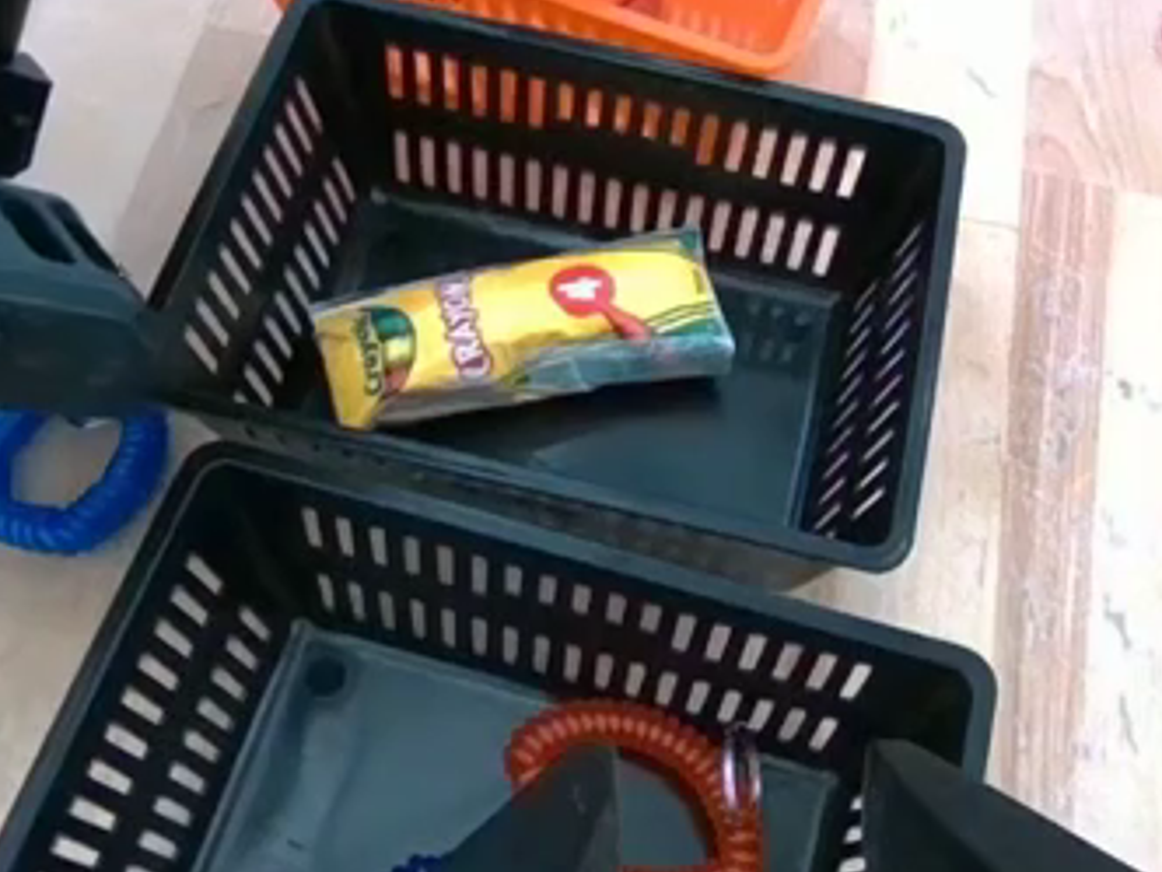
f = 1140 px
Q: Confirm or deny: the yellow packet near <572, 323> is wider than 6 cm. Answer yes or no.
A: no
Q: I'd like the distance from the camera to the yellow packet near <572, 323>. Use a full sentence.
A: The distance from the camera to the yellow packet near <572, 323> comes out to 25.9 cm.
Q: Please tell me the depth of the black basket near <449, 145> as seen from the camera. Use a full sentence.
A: The black basket near <449, 145> sits 28.1 cm from the camera.
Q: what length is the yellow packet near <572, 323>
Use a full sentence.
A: End to end, the yellow packet near <572, 323> spans about 9.1 cm.
